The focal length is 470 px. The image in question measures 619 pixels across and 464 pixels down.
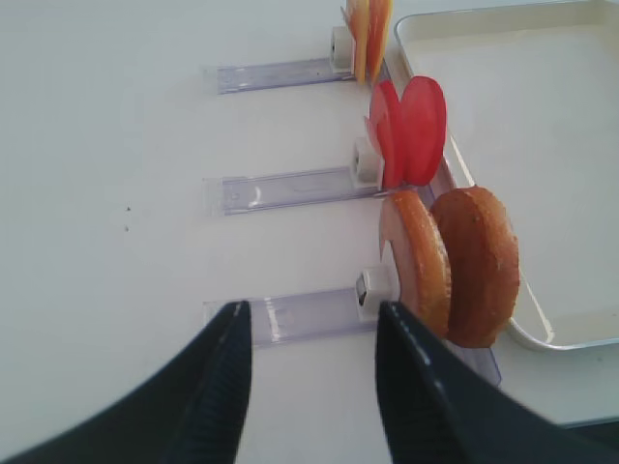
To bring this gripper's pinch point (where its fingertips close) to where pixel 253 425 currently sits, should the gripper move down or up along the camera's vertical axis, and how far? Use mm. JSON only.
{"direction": "down", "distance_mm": 104}

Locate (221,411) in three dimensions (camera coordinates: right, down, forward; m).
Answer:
(-0.016, 0.037, 0.087)

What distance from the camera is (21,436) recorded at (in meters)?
0.292

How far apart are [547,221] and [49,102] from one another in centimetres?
46.0

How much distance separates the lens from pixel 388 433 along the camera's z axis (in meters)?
0.106

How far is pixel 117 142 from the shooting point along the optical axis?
0.431 m

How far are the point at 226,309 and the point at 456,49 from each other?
46.3cm

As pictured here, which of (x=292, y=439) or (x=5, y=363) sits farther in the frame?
(x=5, y=363)

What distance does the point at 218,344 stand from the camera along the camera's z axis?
92 mm

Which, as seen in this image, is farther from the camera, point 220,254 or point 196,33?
point 196,33

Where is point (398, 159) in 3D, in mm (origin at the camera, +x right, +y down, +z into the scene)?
(63, -36, 338)

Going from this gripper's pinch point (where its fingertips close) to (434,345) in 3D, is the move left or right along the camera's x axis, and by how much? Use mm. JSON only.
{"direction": "right", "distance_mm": 23}

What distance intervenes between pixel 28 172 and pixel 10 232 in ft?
0.201

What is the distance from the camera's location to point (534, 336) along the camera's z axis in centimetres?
32.1

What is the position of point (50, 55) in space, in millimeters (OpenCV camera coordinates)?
(-273, -163, 502)

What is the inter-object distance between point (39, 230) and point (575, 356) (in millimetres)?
402

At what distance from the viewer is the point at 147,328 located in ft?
1.081

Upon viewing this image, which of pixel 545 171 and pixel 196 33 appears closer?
pixel 545 171

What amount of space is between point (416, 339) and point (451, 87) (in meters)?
0.415

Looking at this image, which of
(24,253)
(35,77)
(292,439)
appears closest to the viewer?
(292,439)

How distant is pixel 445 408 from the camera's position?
0.072 m

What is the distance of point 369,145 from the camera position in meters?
0.362

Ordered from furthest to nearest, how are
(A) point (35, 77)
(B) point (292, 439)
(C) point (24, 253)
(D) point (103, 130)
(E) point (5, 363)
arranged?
(A) point (35, 77) → (D) point (103, 130) → (C) point (24, 253) → (E) point (5, 363) → (B) point (292, 439)

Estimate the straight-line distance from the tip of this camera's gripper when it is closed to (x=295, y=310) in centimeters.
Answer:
21.7

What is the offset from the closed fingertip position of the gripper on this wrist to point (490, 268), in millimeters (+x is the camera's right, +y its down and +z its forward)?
(95, 3, 132)

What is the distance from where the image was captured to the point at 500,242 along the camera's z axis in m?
0.253

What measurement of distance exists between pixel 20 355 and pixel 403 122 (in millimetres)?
317
